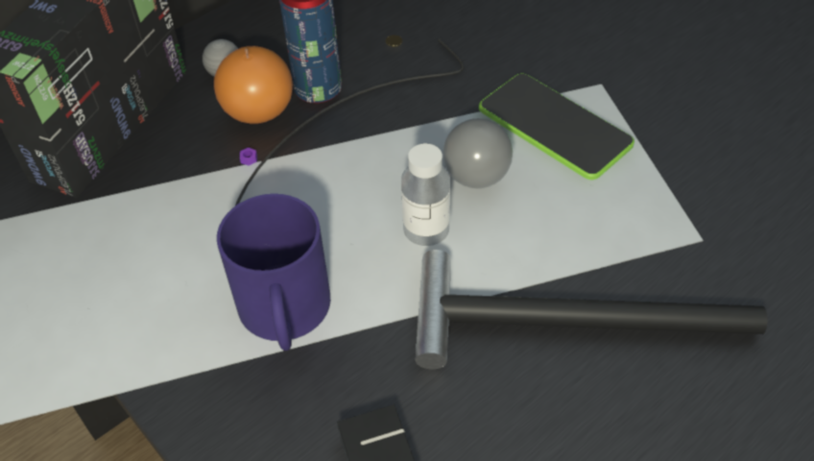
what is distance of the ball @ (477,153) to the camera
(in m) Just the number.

0.862

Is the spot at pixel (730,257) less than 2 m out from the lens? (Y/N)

Y

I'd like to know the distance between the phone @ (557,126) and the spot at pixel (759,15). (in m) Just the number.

0.322

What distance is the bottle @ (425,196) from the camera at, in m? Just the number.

0.815

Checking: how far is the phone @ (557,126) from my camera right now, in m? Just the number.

0.956

